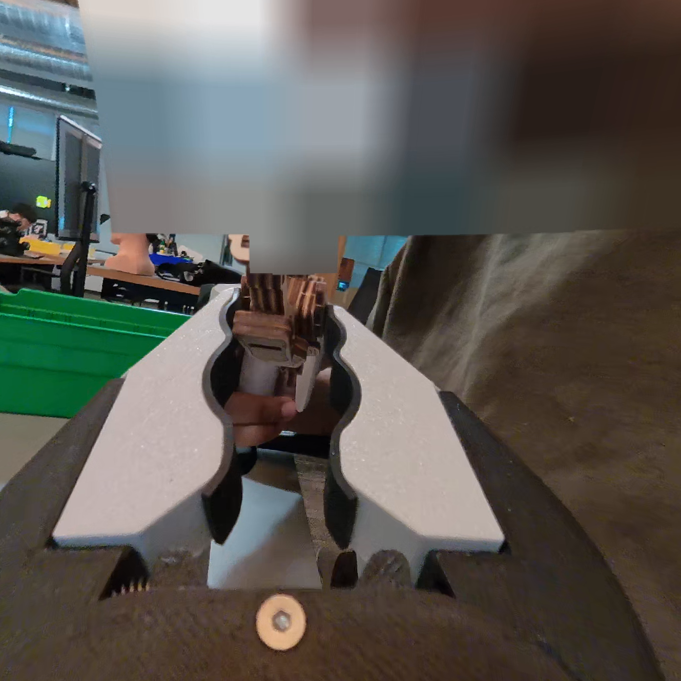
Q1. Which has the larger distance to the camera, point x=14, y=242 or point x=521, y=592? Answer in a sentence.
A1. That's point x=14, y=242.

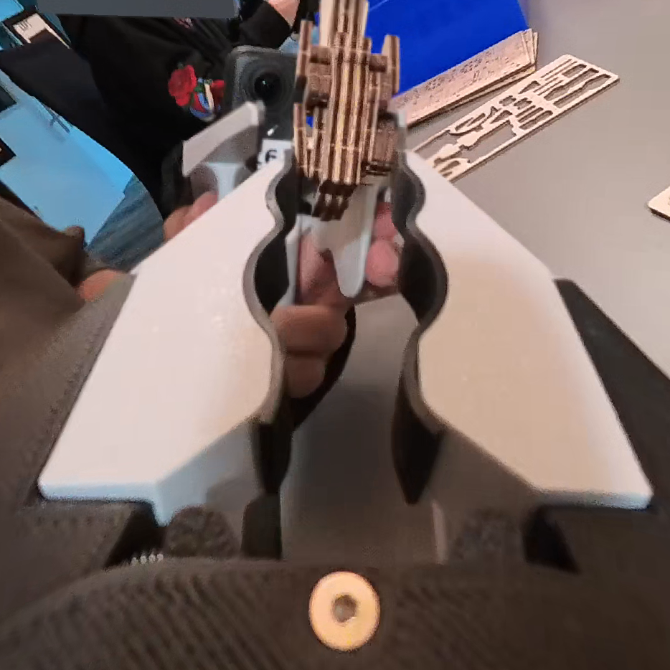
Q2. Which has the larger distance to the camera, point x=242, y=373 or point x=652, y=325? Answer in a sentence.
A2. That's point x=652, y=325.

